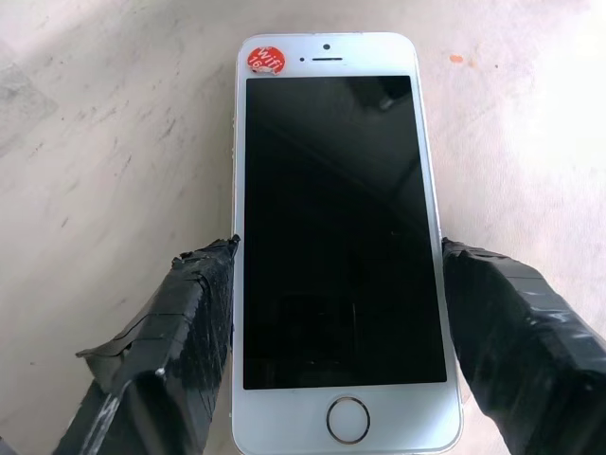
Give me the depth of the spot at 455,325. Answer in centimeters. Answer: About 8.8 cm from the camera.
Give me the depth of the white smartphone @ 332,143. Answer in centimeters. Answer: About 10.8 cm from the camera.
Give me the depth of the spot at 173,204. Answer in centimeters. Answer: About 11.0 cm from the camera.
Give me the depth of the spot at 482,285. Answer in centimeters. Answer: About 7.7 cm from the camera.
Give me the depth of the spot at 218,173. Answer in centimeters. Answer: About 11.3 cm from the camera.
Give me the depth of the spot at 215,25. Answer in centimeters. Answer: About 12.9 cm from the camera.
